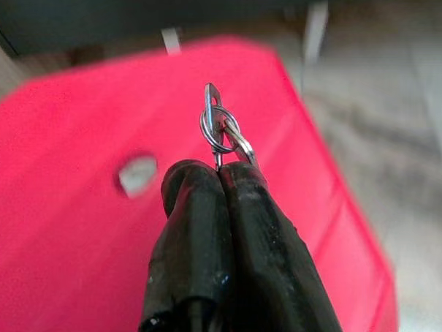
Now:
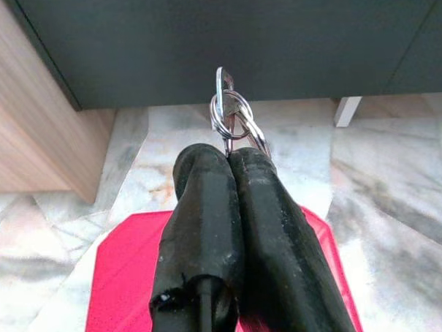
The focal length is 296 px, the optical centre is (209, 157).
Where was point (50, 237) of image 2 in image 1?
hidden
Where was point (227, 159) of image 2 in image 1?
on the gripper
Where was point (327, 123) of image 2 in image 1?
[295, 57]
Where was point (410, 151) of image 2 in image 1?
[384, 72]
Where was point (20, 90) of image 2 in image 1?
out of view
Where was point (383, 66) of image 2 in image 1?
out of view
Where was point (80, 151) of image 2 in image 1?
hidden
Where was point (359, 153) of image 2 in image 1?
[332, 80]
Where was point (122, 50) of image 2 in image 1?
out of view
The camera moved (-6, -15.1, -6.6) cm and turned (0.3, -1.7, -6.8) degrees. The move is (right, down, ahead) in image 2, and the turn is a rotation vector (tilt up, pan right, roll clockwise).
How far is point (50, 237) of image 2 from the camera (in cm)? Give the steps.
Match in image 1: hidden, so can't triangulate
Depth ≈ 78.3 cm
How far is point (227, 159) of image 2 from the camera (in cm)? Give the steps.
Match in image 1: it moves with the camera, so can't triangulate
Depth ≈ 9.1 cm
